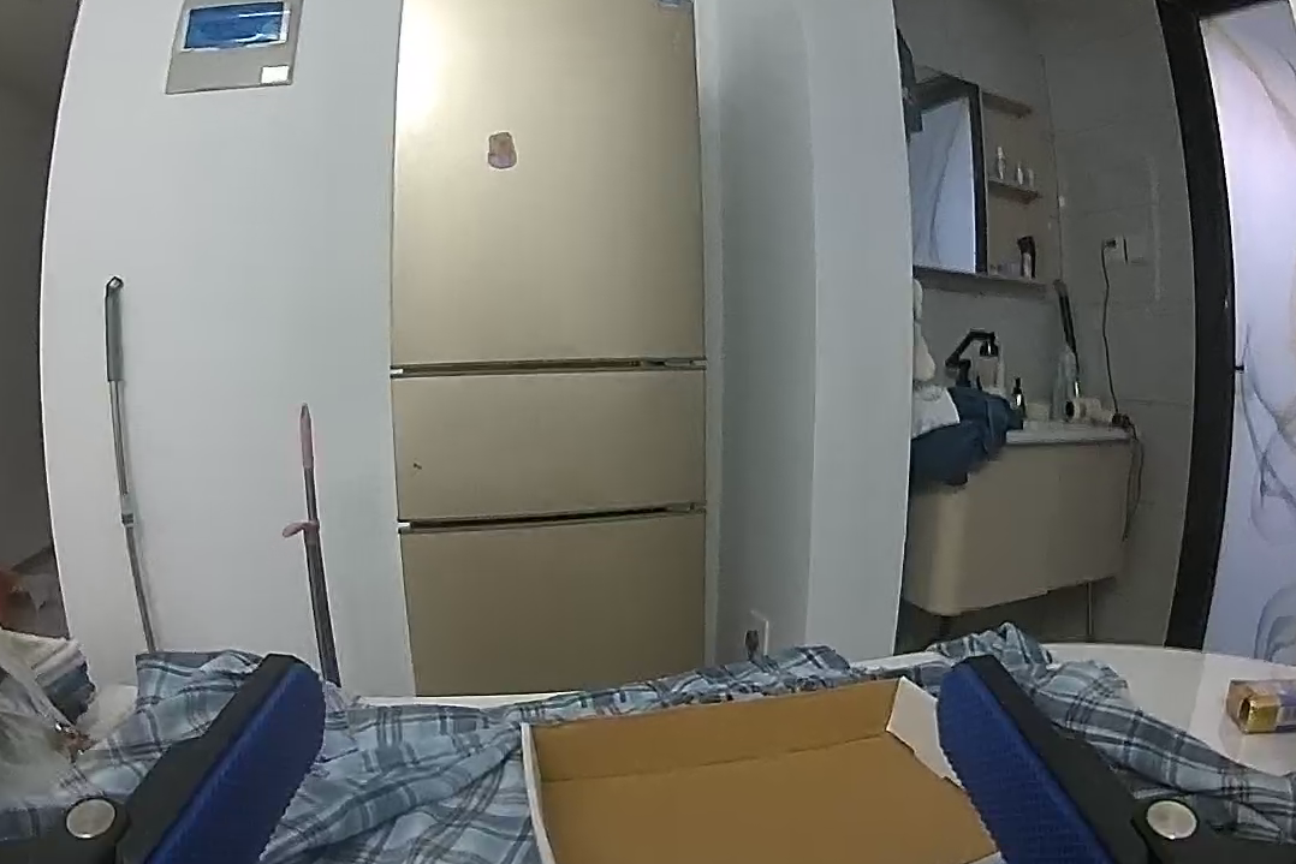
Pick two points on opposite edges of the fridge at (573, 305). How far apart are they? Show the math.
True span ≈ 51.2 cm
Edge pixels: (392, 308), (703, 303)
Span in the image = √((703 − 392)² + (308 − 303)²) = 311 px
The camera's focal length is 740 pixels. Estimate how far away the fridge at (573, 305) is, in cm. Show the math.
Distance = focal length × true span ÷ span in the image = 740 × 51.2 ÷ 311 = 121.8 cm
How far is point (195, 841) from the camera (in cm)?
6.4
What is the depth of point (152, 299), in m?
1.402
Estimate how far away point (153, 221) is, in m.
1.381
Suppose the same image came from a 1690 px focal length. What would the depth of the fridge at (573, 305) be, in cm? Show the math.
Distance = focal length × true span ÷ span in the image = 1690 × 51.2 ÷ 311 = 278.2 cm
